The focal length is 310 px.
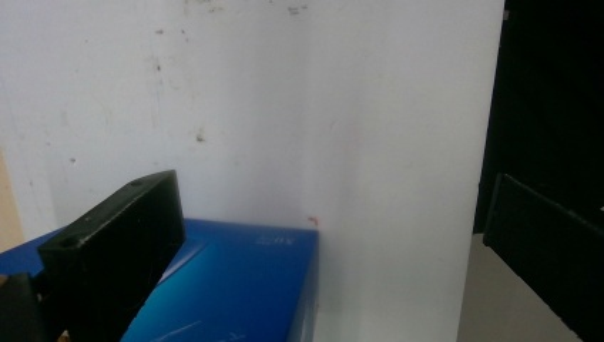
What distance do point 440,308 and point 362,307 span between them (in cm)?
7.6

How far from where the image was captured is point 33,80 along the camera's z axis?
12.50 inches

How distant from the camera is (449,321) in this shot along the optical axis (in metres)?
0.306

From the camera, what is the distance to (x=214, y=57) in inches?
11.00

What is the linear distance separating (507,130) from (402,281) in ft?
0.651

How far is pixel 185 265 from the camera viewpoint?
0.797 feet

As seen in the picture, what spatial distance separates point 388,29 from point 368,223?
6.70 inches

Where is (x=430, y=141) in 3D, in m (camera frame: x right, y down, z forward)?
(0.111, -0.025, 0.266)

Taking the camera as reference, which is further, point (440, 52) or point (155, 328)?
point (440, 52)

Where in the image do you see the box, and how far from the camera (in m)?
[235, 284], 0.221 m

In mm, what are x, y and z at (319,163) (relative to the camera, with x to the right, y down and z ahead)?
(16, -8, 287)

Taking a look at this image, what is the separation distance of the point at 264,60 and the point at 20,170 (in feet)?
1.026

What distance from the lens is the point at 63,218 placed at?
357 mm

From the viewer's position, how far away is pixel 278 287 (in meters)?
0.219

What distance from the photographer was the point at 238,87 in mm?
282

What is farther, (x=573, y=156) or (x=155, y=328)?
(x=573, y=156)

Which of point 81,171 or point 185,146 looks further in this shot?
point 81,171

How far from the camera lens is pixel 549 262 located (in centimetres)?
7.3
